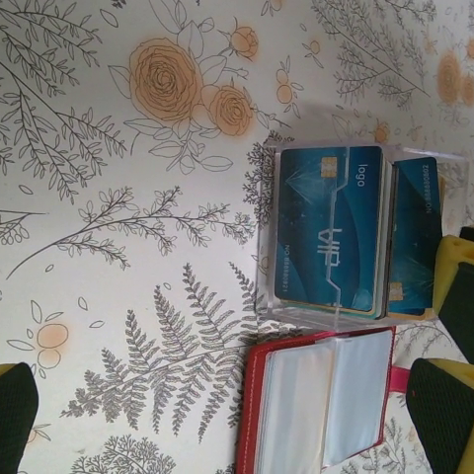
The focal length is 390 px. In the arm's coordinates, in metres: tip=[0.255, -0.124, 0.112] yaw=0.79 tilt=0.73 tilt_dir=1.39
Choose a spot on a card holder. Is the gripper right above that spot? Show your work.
Card holder: at (319, 387)
Spot straight below the gripper: (90, 303)
Offset right in the picture ≈ 0.148 m
Offset up in the picture ≈ -0.078 m
Picture right, in the arm's axes = (cos(yaw), sin(yaw)) = (cos(0.79), sin(0.79)) = (0.704, 0.710)
Picture up, in the arm's axes = (-sin(yaw), cos(yaw)) = (-0.710, 0.704)
Move = offset right × picture right + offset up × picture up = 0.148 × (0.704, 0.710) + (-0.078) × (-0.710, 0.704) = (0.160, 0.050) m
Goal = tip + move = (0.255, -0.124) + (0.160, 0.050) = (0.415, -0.074) m
Length of the move = √(0.160² + 0.050²) = 0.168 m
Lined up (within 0.02 m)? 0.168 ≥ 0.02, so no
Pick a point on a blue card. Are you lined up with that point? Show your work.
Blue card: at (330, 190)
Spot straight below the gripper: (90, 303)
Offset right in the picture ≈ 0.118 m
Offset up in the picture ≈ 0.051 m
Picture right, in the arm's axes = (cos(yaw), sin(yaw)) = (cos(0.79), sin(0.79)) = (0.704, 0.710)
Picture up, in the arm's axes = (-sin(yaw), cos(yaw)) = (-0.710, 0.704)
Move = offset right × picture right + offset up × picture up = 0.118 × (0.704, 0.710) + 0.051 × (-0.710, 0.704) = (0.047, 0.120) m
Goal = tip + move = (0.255, -0.124) + (0.047, 0.120) = (0.302, -0.004) m
Length of the move = √(0.047² + 0.120²) = 0.129 m
Lined up (within 0.02 m)? 0.129 ≥ 0.02, so no
